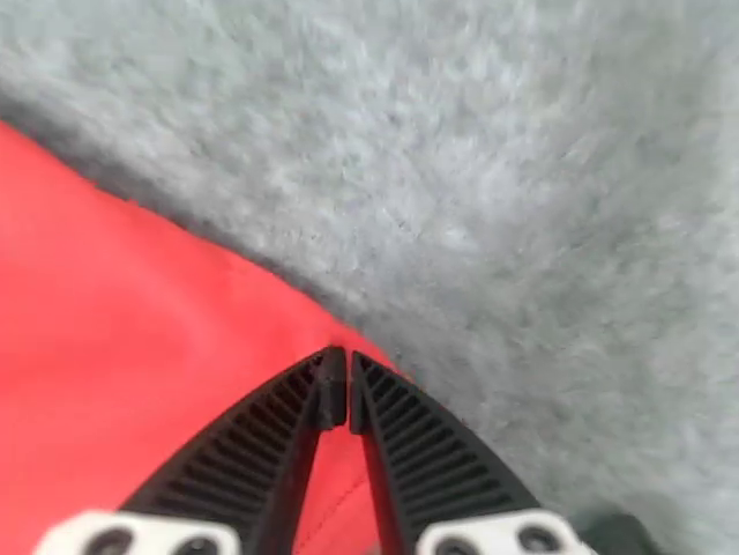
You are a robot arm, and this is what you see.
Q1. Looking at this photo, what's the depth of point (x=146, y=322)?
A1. 12.0 cm.

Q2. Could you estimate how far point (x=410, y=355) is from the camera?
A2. 14.3 cm.

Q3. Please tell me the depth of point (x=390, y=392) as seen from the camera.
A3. 11.2 cm.

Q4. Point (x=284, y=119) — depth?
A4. 12.1 cm.

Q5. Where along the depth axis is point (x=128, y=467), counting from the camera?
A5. 12.8 cm.

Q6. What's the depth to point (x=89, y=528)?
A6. 7.0 cm.

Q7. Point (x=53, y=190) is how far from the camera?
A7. 10.9 cm.

